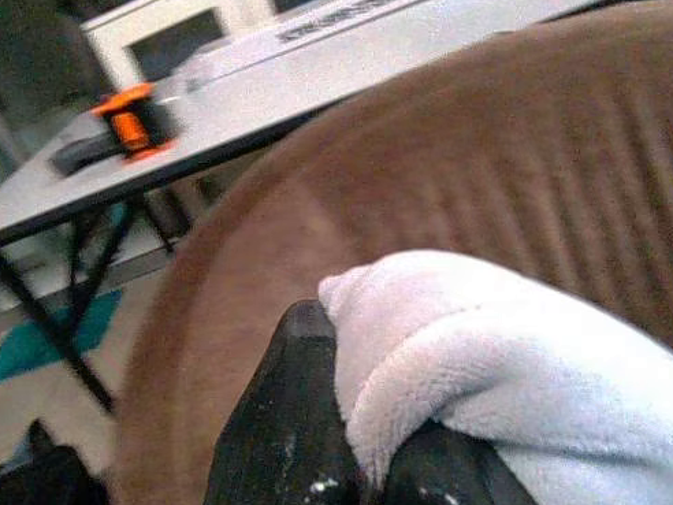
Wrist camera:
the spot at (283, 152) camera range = 23 inches
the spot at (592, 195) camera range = 21 inches
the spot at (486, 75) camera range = 22 inches
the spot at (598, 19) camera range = 22 inches
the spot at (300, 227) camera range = 21 inches
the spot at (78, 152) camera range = 34 inches
